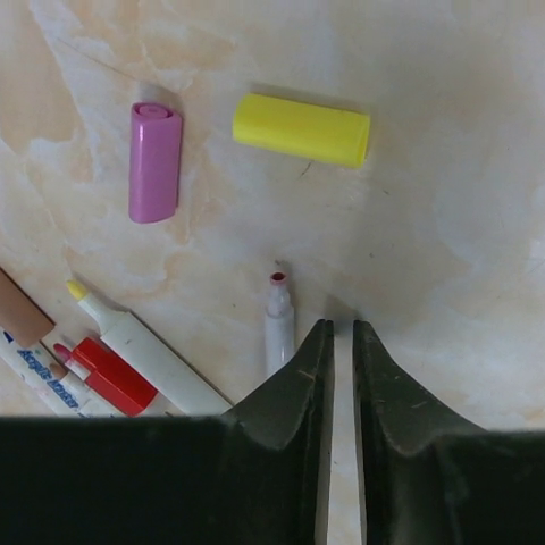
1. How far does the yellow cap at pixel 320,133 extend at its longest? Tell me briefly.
I'd guess 0.031 metres.
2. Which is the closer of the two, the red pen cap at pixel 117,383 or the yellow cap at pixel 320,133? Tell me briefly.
Looks like the yellow cap.
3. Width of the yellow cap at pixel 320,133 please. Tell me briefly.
Just about 0.012 metres.
